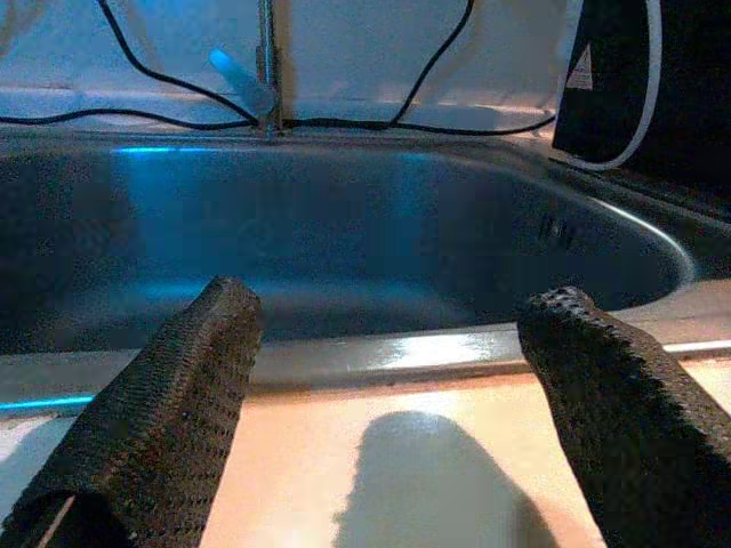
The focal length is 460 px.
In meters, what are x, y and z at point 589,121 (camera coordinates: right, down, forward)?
(0.204, -0.131, 0.403)

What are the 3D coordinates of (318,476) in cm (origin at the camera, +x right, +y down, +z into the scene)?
(-0.9, 4.5, 9.8)

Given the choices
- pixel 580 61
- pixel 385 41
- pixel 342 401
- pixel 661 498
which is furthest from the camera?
pixel 385 41

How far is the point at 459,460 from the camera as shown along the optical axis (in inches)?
4.04

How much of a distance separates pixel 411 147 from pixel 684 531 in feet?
1.413

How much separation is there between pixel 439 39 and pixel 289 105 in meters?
0.183

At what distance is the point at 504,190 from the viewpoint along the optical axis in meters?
0.392

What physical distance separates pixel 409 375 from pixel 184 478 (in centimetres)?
6.8

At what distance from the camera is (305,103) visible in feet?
1.676

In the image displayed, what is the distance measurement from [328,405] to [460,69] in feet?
1.645

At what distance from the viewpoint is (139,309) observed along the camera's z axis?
44.6cm

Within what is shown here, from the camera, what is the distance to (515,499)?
95 mm

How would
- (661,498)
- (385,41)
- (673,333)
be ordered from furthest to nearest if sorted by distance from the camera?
(385,41)
(673,333)
(661,498)

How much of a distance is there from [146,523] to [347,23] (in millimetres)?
520

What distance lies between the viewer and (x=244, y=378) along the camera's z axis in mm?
87

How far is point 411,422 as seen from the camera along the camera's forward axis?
0.367 ft

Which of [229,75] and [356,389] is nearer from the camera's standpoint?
[356,389]

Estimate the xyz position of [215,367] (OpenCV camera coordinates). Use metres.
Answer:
(-0.024, 0.016, 0.075)

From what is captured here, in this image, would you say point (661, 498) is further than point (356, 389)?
No

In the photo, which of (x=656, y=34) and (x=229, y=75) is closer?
(x=656, y=34)

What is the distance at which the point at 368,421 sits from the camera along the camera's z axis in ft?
0.366

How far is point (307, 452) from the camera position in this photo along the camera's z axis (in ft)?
0.338

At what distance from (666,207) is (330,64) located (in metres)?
0.362
